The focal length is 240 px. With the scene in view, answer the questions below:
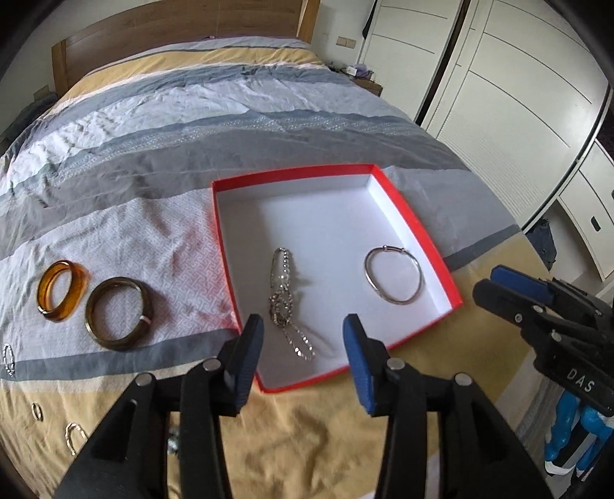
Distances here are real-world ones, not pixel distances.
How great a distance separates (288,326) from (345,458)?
12.9cm

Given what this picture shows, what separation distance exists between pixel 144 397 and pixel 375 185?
31.3 centimetres

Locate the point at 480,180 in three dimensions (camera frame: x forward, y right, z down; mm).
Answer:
(467, 465, -204)

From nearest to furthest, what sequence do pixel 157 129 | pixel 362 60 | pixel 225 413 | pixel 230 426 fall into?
pixel 225 413, pixel 230 426, pixel 157 129, pixel 362 60

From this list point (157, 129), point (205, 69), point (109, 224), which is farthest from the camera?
point (205, 69)

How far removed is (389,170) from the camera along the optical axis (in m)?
0.357

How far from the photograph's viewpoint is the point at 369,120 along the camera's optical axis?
517 millimetres

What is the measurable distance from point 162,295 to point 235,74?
83.5 cm

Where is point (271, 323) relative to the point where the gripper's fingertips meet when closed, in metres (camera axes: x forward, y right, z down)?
(0.064, -0.028, 0.021)

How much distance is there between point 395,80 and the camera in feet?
3.976

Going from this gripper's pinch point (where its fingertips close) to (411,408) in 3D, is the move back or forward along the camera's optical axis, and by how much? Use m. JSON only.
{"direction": "back", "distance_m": 0.078}

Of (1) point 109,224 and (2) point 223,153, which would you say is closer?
(1) point 109,224

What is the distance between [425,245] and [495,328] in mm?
163

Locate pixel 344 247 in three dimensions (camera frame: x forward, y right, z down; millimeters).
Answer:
(252, 43, -12)

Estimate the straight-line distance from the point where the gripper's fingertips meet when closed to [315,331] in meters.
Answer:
0.074

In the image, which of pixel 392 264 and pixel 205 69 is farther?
pixel 205 69

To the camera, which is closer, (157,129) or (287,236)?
(287,236)

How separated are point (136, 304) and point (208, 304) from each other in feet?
0.241

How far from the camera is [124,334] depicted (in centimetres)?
15.6

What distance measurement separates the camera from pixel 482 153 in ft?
2.889

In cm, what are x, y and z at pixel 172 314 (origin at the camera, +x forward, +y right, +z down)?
(18.1, -11.6, 5.0)

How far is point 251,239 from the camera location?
23.7cm

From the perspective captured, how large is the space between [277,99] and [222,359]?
2.004ft

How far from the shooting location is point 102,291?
16.7cm

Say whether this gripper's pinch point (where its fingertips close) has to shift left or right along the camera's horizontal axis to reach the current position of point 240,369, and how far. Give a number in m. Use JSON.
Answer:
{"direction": "left", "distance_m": 0.022}

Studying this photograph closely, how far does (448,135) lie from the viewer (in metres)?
1.045

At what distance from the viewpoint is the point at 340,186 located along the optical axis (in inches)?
11.50
